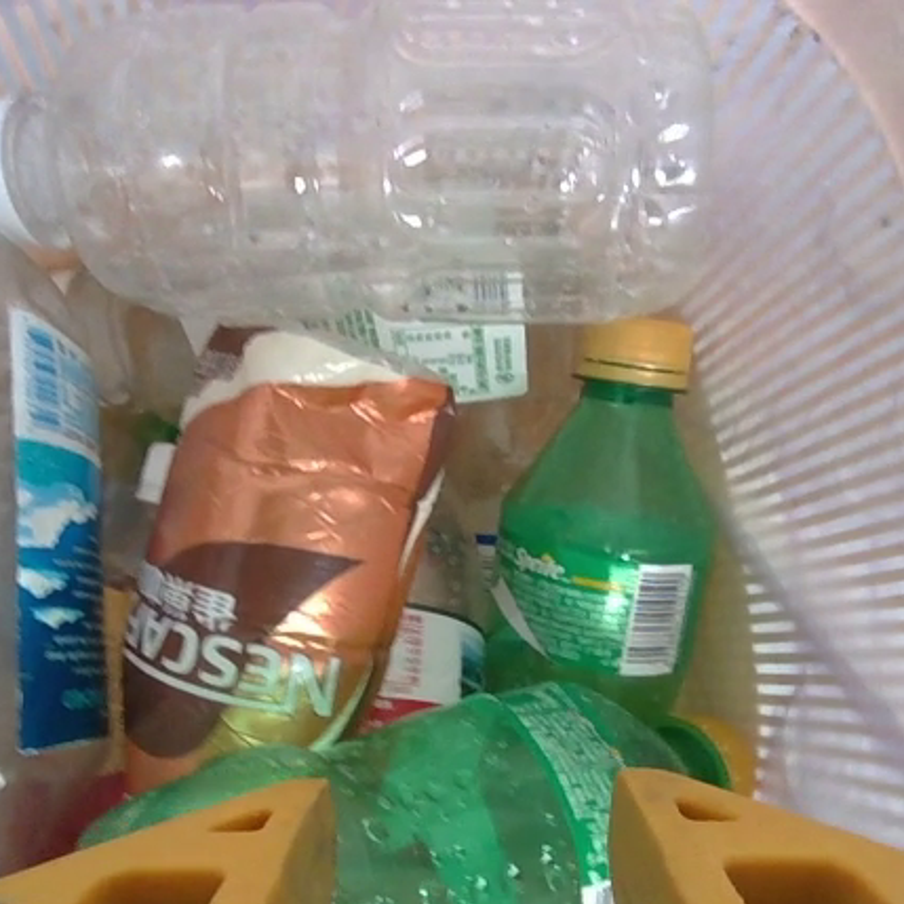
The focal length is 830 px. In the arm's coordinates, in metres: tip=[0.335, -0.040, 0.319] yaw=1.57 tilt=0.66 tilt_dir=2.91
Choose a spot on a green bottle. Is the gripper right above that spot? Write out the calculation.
Green bottle: at (445, 896)
Spot straight below the gripper: (412, 757)
Error right in the image ≈ 0.005 m
Error up in the image ≈ -0.022 m
Image right, in the arm's axes = (cos(yaw), sin(yaw)) = (cos(1.57), sin(1.57)) = (0.001, 1.000)
Image up, in the arm's axes = (-sin(yaw), cos(yaw)) = (-1.000, 0.001)
Move = error right × image right + error up × image up = 0.005 × (0.001, 1.000) + (-0.022) × (-1.000, 0.001) = (0.022, 0.005) m
Goal = tip + move = (0.335, -0.040) + (0.022, 0.005) = (0.357, -0.035) m
Length of the move = √(0.022² + 0.005²) = 0.023 m
Lined up (within 0.02 m)? 0.023 ≥ 0.02, so no
